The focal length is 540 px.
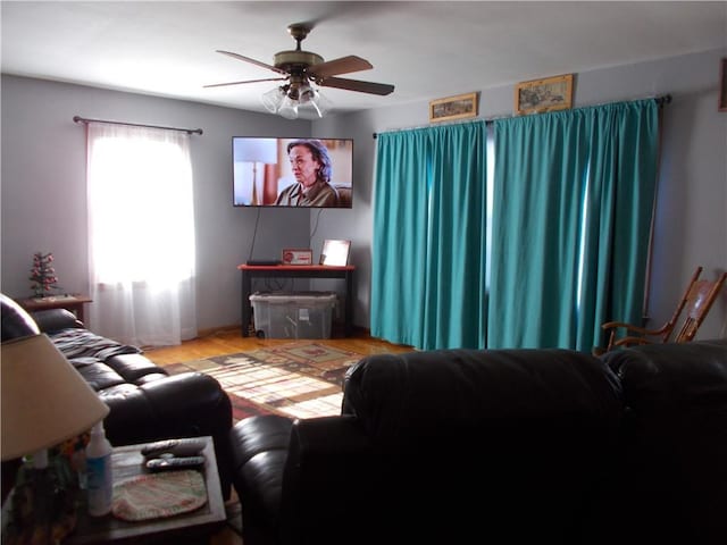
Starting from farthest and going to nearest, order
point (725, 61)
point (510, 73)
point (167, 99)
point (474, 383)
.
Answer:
point (167, 99)
point (510, 73)
point (725, 61)
point (474, 383)

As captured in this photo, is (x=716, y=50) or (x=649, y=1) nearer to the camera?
(x=649, y=1)

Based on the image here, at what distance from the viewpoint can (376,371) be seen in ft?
3.67

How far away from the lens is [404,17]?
2.89 metres

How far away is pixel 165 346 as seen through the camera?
16.9 feet

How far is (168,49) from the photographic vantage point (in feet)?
11.5

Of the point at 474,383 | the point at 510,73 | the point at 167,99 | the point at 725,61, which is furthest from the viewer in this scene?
the point at 167,99

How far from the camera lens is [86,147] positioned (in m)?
4.64

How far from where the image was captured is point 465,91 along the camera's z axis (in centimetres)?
462

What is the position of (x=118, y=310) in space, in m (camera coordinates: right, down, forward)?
(-2.23, 0.35, 4.92)

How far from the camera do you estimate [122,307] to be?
16.2 feet

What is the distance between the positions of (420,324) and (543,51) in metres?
2.54

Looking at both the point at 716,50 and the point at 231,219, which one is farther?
the point at 231,219

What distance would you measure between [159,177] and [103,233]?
2.36 feet

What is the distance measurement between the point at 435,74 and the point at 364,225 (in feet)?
6.57

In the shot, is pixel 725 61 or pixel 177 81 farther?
pixel 177 81

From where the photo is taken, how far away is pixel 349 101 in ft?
17.1

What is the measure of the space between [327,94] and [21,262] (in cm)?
294

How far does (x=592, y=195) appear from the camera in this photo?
3832 mm

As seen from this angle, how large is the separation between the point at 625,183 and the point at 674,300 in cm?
85

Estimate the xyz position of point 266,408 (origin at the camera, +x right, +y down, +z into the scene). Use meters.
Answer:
(-0.64, 0.90, 3.57)

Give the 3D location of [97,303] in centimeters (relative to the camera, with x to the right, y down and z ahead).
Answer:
(-236, 28, 478)

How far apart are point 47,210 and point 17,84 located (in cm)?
100
